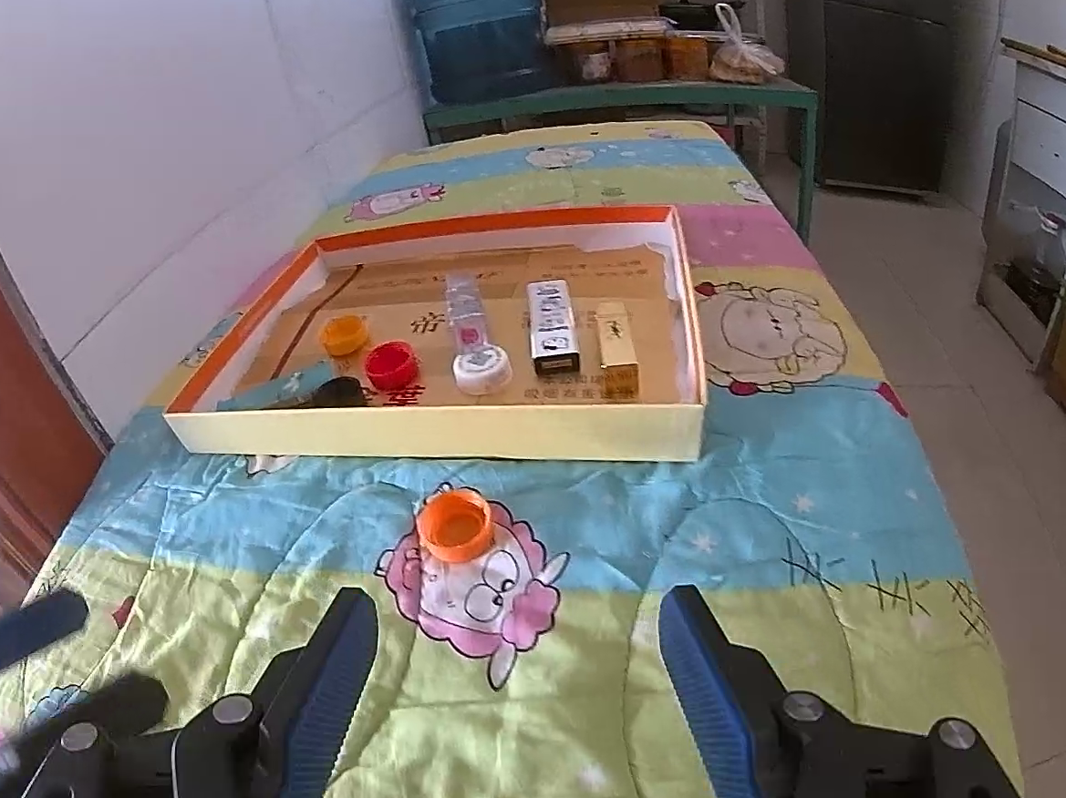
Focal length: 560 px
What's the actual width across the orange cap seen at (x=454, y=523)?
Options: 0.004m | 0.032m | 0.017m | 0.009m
0.032m
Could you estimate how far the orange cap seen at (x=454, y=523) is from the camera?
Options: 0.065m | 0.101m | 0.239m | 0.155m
0.239m
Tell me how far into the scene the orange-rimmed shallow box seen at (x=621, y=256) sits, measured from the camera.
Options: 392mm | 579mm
392mm
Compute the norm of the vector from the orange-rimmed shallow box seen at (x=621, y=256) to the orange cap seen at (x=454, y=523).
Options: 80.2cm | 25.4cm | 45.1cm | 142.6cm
25.4cm
